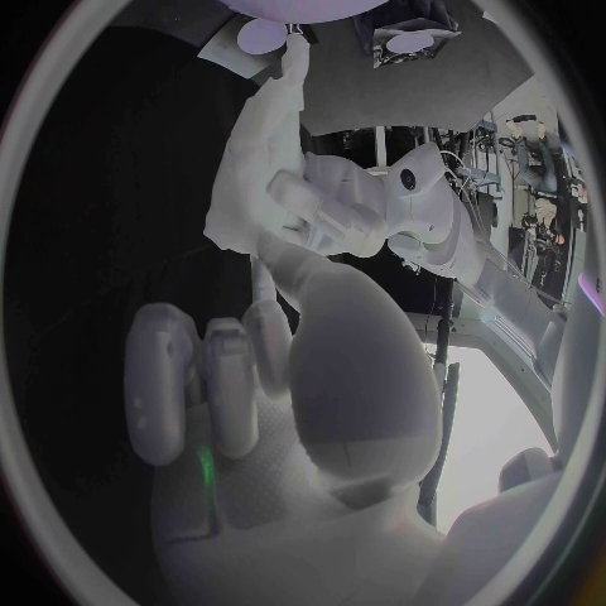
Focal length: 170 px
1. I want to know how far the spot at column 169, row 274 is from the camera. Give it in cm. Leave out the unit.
44.9
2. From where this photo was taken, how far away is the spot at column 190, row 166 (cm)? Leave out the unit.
43.9
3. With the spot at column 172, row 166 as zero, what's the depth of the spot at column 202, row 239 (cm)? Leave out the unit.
16.6
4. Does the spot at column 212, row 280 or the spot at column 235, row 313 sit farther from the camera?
spot at column 235, row 313
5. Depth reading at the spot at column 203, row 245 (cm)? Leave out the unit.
56.0
